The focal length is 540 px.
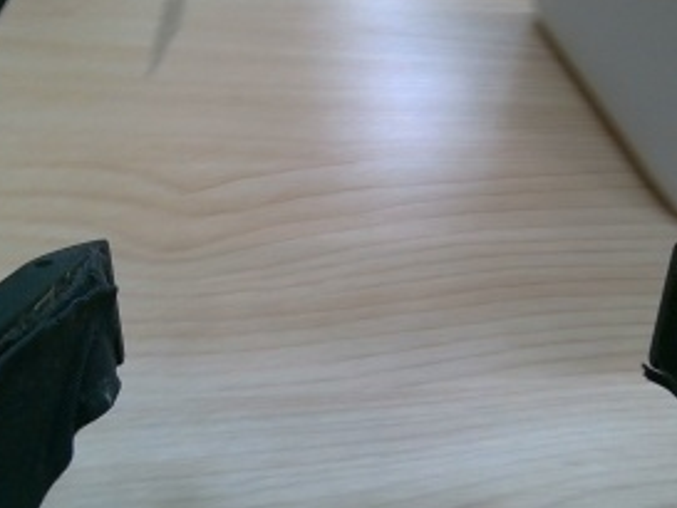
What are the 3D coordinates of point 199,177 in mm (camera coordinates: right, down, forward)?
(-47, -26, 182)

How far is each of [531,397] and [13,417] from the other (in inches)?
4.76

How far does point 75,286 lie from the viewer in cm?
7.5

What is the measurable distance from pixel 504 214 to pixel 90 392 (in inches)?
5.70

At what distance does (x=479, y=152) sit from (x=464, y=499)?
12.7 cm

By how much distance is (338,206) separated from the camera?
0.589 ft

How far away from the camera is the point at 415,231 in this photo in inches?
6.93

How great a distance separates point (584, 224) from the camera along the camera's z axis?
18.6cm

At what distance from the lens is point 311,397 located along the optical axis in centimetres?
13.6

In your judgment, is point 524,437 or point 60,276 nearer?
point 60,276

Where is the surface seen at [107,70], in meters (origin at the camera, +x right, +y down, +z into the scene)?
(-0.094, -0.075, 0.216)

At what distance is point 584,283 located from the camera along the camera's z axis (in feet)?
0.553

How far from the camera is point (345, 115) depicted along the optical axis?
8.32 inches

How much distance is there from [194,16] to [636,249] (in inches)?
8.31

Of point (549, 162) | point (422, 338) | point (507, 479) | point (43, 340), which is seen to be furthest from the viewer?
point (549, 162)

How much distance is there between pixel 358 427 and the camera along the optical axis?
0.435ft

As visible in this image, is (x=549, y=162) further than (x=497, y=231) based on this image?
Yes

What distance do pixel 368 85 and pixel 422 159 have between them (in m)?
0.049

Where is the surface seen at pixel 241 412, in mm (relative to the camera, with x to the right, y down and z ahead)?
(-24, 39, 132)

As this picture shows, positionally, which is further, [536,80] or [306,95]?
[536,80]

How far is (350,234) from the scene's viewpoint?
0.172 metres

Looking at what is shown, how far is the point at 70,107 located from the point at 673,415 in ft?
0.721

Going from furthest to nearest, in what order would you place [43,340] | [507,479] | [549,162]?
[549,162]
[507,479]
[43,340]
